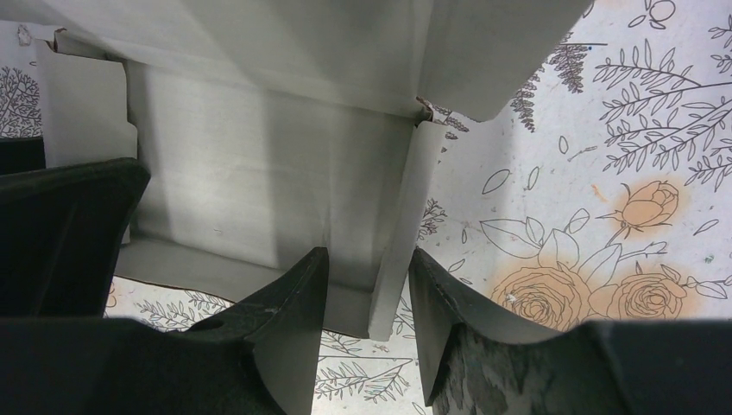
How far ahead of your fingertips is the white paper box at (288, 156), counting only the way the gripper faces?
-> 2.7 centimetres.
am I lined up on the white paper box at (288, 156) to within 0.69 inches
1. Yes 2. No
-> 2. No
